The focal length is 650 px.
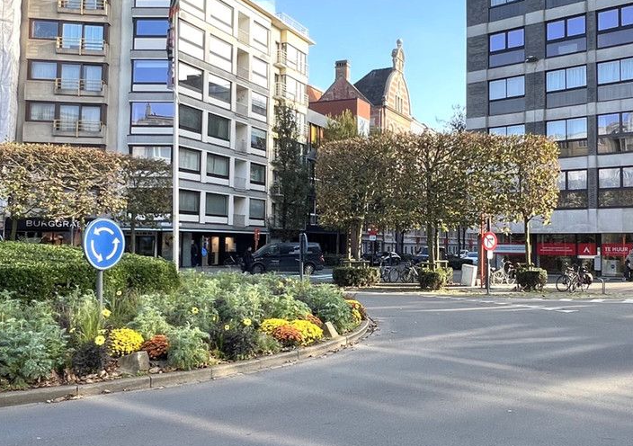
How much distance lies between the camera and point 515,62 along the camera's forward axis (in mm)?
39329

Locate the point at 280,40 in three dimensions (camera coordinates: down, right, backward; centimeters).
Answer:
(-1613, -290, -5835)

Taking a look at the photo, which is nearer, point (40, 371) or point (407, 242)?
point (40, 371)

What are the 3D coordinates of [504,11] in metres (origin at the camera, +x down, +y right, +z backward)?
(-13.47, 12.02, -40.06)

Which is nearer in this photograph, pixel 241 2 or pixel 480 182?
pixel 480 182

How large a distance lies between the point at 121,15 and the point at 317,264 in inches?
866

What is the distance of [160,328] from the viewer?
953 cm

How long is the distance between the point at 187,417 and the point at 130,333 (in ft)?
9.25

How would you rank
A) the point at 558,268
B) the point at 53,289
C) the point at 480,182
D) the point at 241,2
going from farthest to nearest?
the point at 241,2 → the point at 558,268 → the point at 480,182 → the point at 53,289

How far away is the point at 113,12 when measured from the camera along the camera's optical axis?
151 feet

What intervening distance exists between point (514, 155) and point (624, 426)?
20.5 metres

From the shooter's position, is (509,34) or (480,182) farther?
(509,34)

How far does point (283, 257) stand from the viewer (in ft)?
118

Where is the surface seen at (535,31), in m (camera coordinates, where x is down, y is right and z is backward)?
(-11.72, 13.44, -38.37)

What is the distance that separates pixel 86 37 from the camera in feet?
150

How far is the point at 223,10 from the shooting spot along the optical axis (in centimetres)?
4981

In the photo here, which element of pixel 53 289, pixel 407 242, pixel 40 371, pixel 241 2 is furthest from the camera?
pixel 407 242

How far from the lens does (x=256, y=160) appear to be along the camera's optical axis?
5356 centimetres

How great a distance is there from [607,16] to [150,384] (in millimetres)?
35749

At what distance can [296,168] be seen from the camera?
54.1 metres

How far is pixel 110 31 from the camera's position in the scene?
45861mm

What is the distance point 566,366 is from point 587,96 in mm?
31117

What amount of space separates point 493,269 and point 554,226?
10.5 m
